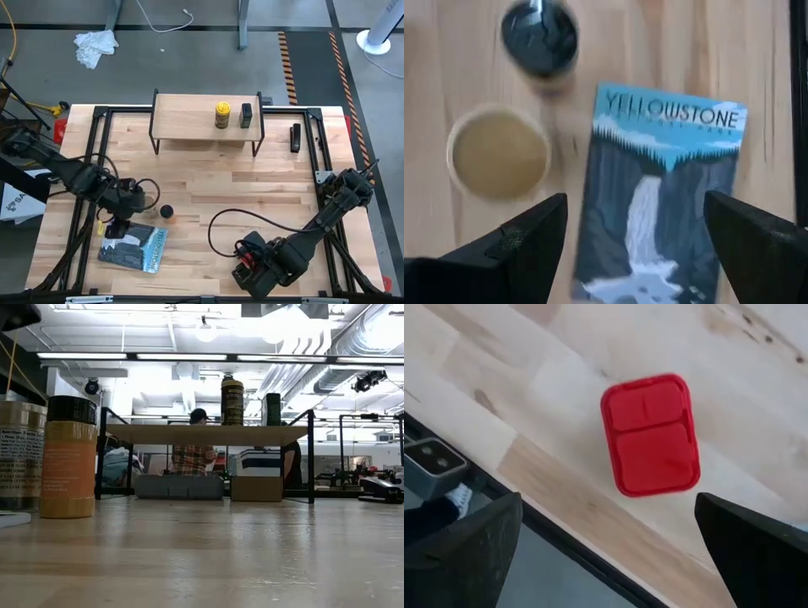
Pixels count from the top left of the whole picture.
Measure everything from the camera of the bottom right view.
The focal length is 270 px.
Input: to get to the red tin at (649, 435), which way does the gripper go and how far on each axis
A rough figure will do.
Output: 2 centimetres right, 1 centimetre up and 5 centimetres forward
